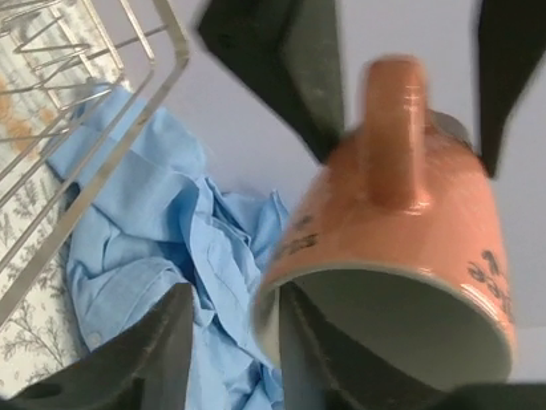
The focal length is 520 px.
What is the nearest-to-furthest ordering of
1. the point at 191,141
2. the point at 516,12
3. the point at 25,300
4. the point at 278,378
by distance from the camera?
the point at 516,12
the point at 25,300
the point at 191,141
the point at 278,378

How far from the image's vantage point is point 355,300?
0.157 meters

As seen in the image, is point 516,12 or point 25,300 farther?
point 25,300

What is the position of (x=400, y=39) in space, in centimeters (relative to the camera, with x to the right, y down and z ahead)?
(12.3, -16.1, 52.2)

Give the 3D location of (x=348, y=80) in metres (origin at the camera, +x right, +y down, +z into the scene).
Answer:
(0.078, -0.129, 0.554)

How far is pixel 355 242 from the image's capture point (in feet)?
0.410

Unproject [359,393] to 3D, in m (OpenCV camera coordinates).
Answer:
(0.012, 0.026, 0.072)

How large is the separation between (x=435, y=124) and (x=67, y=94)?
378 millimetres

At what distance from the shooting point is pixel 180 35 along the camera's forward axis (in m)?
0.432

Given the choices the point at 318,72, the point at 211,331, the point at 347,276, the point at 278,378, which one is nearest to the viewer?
the point at 347,276

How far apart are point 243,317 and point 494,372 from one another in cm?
47.9

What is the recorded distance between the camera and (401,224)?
126 mm

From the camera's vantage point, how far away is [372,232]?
0.412 feet

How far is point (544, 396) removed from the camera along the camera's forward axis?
1.34 inches

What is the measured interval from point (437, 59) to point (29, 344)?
1.471 ft

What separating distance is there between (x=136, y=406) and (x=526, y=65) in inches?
5.01

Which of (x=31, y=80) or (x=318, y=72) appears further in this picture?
(x=31, y=80)

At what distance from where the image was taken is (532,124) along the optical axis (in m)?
0.549

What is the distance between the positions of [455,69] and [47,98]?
1.270 feet

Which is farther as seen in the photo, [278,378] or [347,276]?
[278,378]

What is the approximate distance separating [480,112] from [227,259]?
1.492 feet

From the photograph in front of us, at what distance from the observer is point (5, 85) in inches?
15.21

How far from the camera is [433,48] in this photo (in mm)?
524
